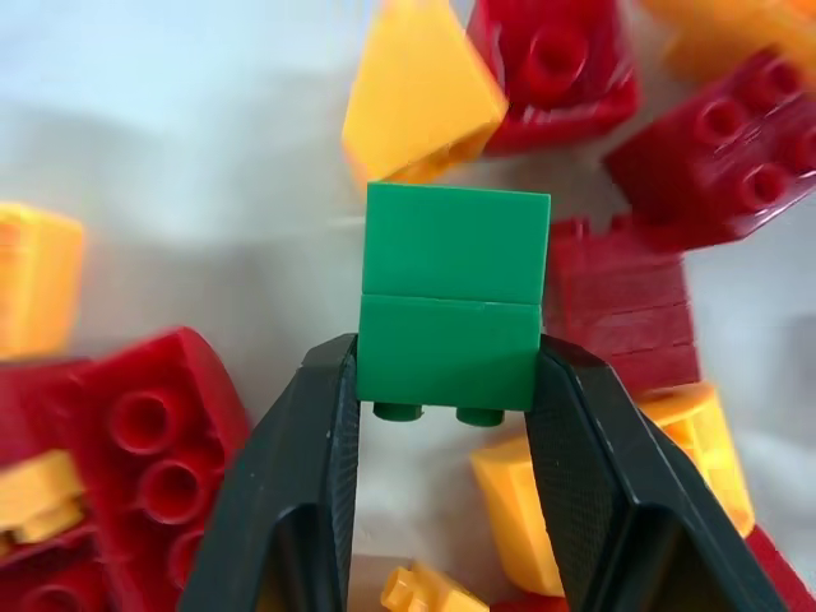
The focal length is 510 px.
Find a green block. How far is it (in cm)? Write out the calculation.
Position in the image: (443, 242)
Opposite edges: (366, 237), (546, 249)
Apparent size = √((546 − 366)² + (249 − 237)²) = 180 px
Real size ≈ 3.3 cm
Depth = focal length × real size / apparent size = 510 × 3.3 / 180 = 9.3 cm
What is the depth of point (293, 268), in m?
0.126
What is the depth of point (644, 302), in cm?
10.9
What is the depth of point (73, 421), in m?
0.101
